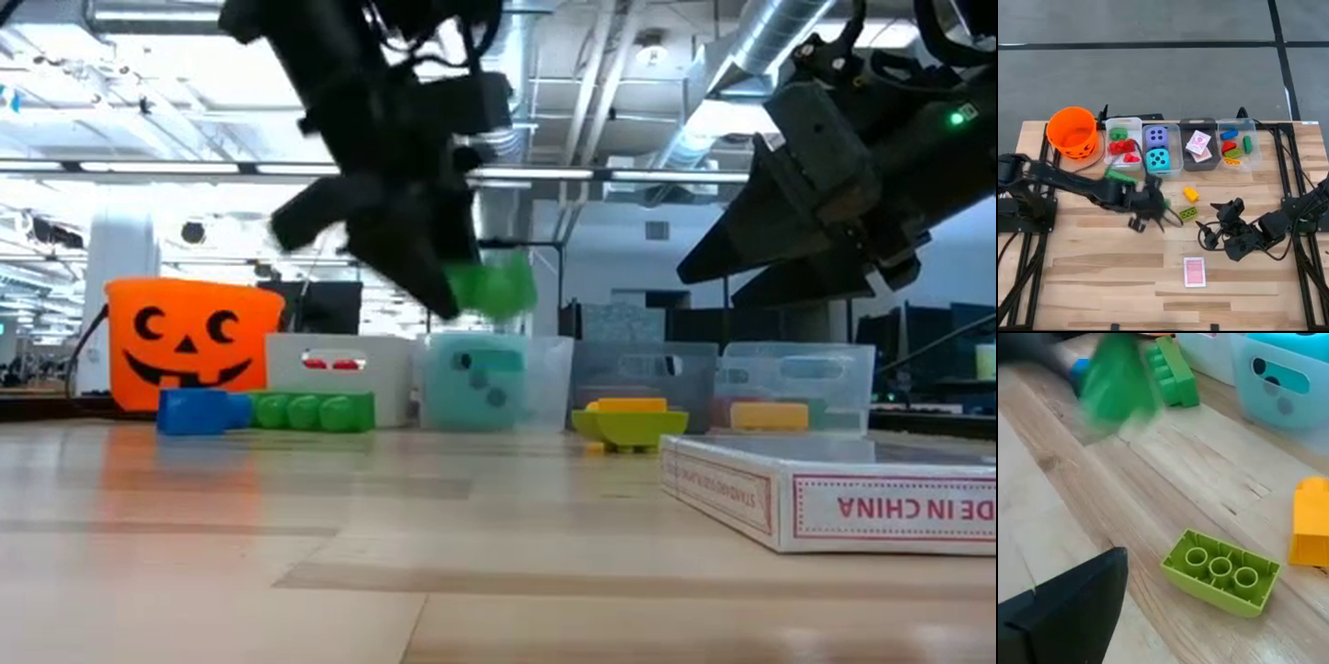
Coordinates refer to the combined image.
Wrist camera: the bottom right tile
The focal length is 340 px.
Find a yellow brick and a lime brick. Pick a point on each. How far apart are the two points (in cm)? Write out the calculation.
Yellow brick: at (1318, 523), depth ≈ 20.2 cm
Lime brick: at (1221, 569), depth ≈ 20.1 cm
Offset in the image plane ≈ 6.4 cm
Depth offset = 20.2 − 20.1 = 0.1 cm
Total distance = √(offset in the image plane² + depth offset²) = √(6.4² + 0.1²) = 6.4 cm
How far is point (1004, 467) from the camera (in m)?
0.310
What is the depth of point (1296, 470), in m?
0.283
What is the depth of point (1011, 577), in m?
0.226
